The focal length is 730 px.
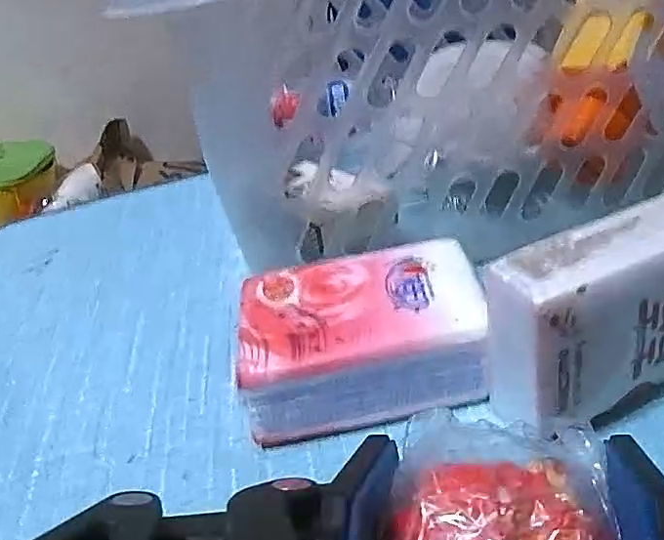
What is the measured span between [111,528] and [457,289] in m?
0.130

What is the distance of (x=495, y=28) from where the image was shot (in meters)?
0.210

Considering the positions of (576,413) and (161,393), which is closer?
(576,413)

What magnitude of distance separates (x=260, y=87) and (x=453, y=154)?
68 mm

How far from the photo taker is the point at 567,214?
254 millimetres

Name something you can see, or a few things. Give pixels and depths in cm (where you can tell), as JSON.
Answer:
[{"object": "blue table", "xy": [40, 376], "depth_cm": 25.7}, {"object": "white tissue pack", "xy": [626, 311], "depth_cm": 16.0}, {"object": "pink tissue pack", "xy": [357, 332], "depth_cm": 19.4}, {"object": "clear perforated basket", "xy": [499, 62]}]

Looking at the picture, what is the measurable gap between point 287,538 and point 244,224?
178mm

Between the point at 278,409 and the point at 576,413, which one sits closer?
the point at 576,413

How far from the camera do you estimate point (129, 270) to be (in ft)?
1.033

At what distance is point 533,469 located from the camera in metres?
0.121

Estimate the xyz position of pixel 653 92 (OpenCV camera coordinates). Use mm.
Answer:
(108, -62, 227)

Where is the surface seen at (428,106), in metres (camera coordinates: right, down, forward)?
(0.029, -0.052, 0.226)

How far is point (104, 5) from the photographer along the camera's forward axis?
956mm

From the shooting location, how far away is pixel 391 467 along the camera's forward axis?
0.431ft

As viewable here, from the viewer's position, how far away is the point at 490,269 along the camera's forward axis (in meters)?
0.165

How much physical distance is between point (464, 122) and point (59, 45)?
917 mm

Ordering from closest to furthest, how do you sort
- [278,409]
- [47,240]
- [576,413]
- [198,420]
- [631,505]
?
1. [631,505]
2. [576,413]
3. [278,409]
4. [198,420]
5. [47,240]

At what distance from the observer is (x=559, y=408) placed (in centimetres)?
16.7
